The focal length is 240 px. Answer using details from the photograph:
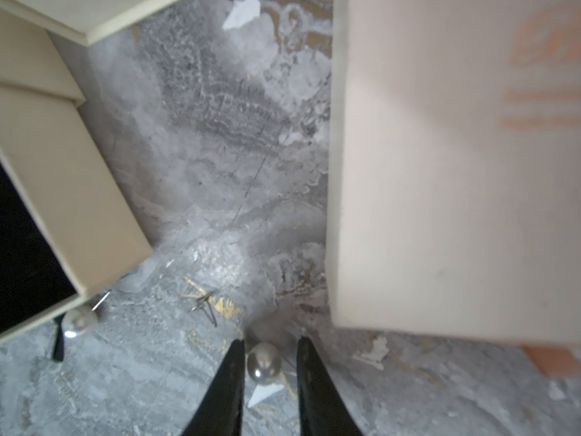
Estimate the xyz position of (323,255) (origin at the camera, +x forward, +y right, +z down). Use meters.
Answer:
(0.089, 0.012, 0.012)

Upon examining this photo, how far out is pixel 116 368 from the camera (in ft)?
0.37

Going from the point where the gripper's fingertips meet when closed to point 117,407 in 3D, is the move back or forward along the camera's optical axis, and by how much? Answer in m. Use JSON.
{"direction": "forward", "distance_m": 0.021}

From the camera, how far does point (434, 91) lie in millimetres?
44

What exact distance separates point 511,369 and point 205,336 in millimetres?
115

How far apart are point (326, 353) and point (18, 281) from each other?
0.12 meters

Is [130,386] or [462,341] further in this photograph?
[130,386]

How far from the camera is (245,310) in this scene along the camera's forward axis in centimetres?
9.8

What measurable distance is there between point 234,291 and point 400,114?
0.263 feet

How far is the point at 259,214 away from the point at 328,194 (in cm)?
2.6

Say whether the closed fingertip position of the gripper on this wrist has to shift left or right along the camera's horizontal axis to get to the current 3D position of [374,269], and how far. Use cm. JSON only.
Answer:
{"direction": "right", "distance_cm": 2.3}

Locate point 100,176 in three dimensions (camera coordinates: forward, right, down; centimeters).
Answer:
(8.1, -6.8, -1.4)

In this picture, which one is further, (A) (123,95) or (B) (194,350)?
(B) (194,350)

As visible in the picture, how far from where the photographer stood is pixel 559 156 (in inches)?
1.75

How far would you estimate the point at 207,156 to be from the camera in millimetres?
86

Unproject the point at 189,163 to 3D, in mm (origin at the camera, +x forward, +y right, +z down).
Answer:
(87, -37, -19)

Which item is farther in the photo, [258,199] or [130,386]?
[130,386]

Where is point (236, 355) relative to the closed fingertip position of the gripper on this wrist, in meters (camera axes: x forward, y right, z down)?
(-0.013, -0.012, -0.006)

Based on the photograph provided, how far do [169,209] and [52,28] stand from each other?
6.1 centimetres

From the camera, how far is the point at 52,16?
6.6 cm

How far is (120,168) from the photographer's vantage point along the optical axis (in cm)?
9.0

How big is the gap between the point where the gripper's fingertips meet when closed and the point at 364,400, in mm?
41

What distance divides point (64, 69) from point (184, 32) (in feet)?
0.15

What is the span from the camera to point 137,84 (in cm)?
8.2

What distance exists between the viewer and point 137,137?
0.09 metres
